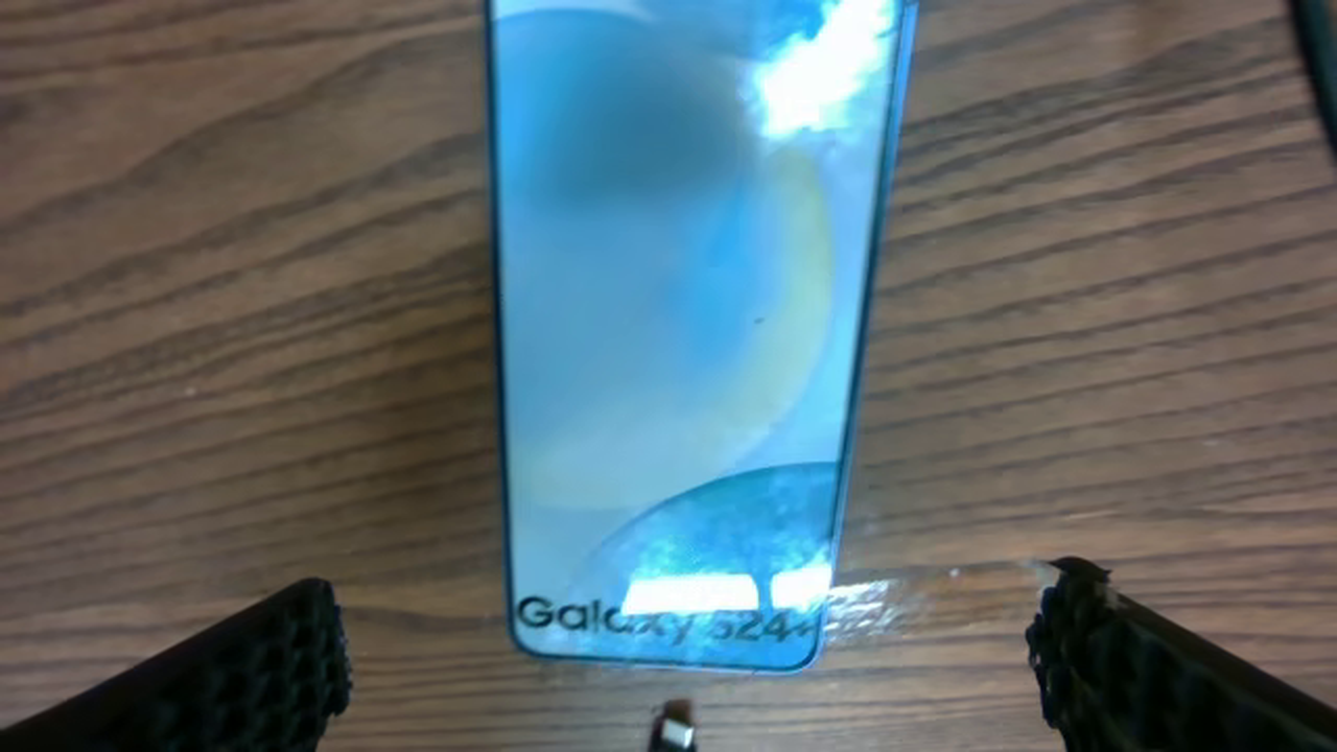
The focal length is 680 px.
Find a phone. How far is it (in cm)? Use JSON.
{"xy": [698, 113], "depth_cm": 12.4}
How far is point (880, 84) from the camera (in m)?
0.12
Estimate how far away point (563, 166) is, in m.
0.13
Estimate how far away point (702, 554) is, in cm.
15.4
